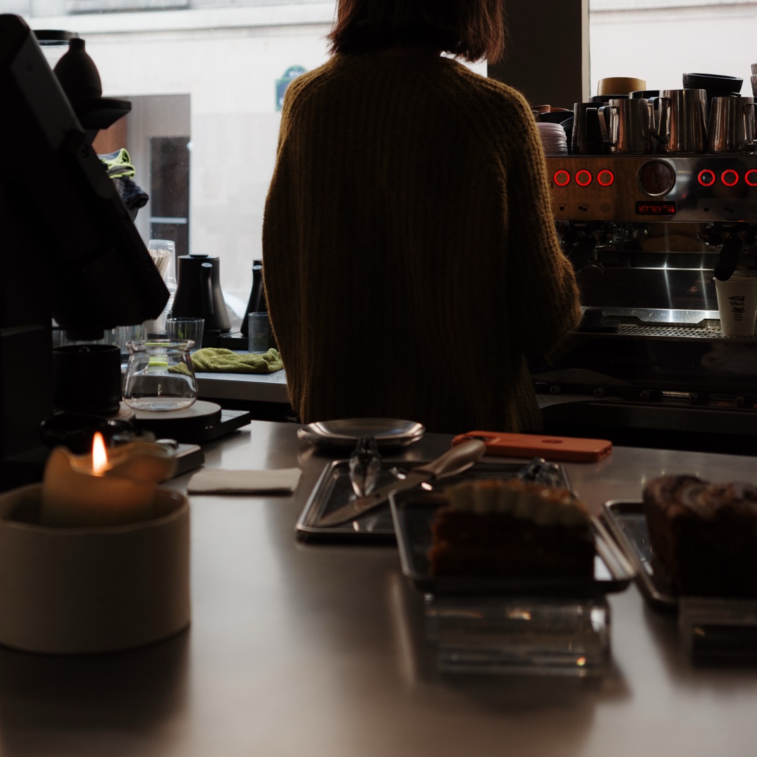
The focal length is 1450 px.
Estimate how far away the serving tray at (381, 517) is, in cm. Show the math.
Edges: (313, 487), (571, 487)
Actual size ≈ 21.9 cm
Size in the image = 571 - 313 = 258 px
Distance = focal length · actual size / size in the image = 1450 · 21.9 / 258 = 123.1 cm
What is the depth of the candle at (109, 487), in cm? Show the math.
Edges: (42, 484), (171, 472)
Actual size ≈ 8.5 cm
Size in the image = √((171 - 42)² + (484 - 472)²) = 130 px
Distance = focal length · actual size / size in the image = 1450 · 8.5 / 130 = 94.8 cm
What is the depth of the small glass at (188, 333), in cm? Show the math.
Edges: (165, 331), (204, 331)
Actual size ≈ 7.8 cm
Size in the image = 204 - 165 = 39 px
Distance = focal length · actual size / size in the image = 1450 · 7.8 / 39 = 290.0 cm
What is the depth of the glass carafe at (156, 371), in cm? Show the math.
Edges: (124, 386), (196, 386)
Actual size ≈ 8.2 cm
Size in the image = 196 - 124 = 72 px
Distance = focal length · actual size / size in the image = 1450 · 8.2 / 72 = 165.1 cm
